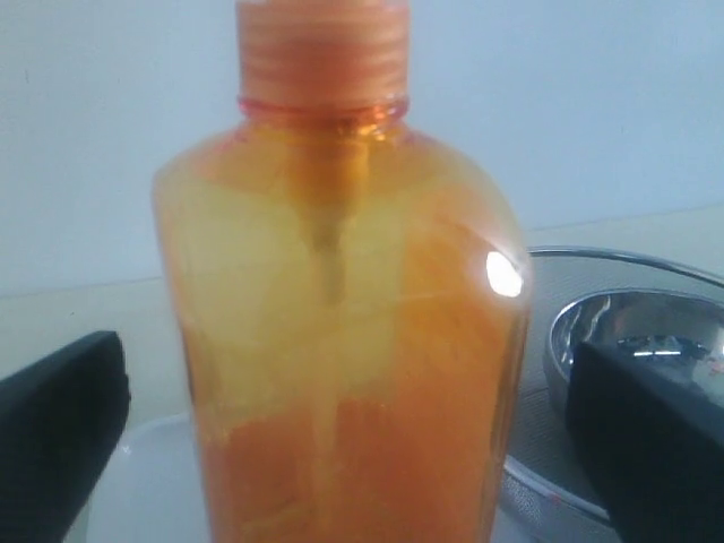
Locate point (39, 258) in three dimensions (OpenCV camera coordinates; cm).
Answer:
(-26.3, 1.0, 46.1)

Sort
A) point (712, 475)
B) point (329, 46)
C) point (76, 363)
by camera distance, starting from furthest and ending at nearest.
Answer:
1. point (329, 46)
2. point (76, 363)
3. point (712, 475)

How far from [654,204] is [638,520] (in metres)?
0.591

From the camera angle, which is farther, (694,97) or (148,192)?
(694,97)

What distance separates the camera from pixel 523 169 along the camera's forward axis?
0.548 meters

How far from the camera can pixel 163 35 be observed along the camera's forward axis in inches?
16.33

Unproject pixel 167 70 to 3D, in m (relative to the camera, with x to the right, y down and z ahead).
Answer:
(-0.145, -0.133, 0.426)

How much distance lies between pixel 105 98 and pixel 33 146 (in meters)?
0.066

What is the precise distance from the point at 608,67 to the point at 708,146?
0.171 meters

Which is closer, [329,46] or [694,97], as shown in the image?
[329,46]

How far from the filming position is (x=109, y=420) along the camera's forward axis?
0.112 m

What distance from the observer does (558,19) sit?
486mm

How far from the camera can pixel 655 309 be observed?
0.323 m

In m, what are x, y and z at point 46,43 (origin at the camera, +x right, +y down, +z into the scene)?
(-0.222, -0.144, 0.400)

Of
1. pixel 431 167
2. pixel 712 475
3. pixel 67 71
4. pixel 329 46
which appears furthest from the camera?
pixel 431 167

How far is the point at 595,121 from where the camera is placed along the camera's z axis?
1.788ft

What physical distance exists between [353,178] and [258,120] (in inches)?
3.81

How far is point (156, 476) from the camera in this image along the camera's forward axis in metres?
0.294

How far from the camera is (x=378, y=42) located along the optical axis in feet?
1.508

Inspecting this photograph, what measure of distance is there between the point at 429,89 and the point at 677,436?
0.431 meters

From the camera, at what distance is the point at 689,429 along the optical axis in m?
0.084

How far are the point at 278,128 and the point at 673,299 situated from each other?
32.3cm

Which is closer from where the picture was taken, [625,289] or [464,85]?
[625,289]
